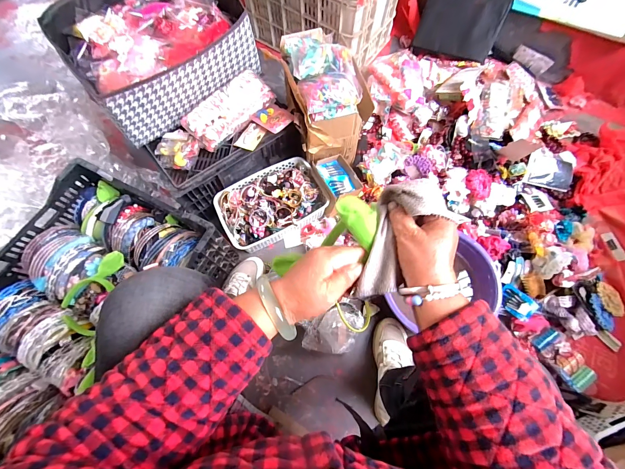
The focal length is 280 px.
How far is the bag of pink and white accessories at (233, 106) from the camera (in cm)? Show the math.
Edge pixels: (194, 136), (263, 81)
True span ≈ 22.9 cm
Span in the image = √((263 − 194)² + (136 − 81)²) = 88 px
Depth = focal length × true span ÷ span in the image = 280 × 22.9 ÷ 88 = 72.9 cm
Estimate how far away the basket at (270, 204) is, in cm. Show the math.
Edge pixels: (222, 226), (323, 182)
True span ≈ 31.9 cm
Span in the image = √((323 − 222)² + (226 − 182)²) = 110 px
Depth = focal length × true span ÷ span in the image = 280 × 31.9 ÷ 110 = 81.2 cm
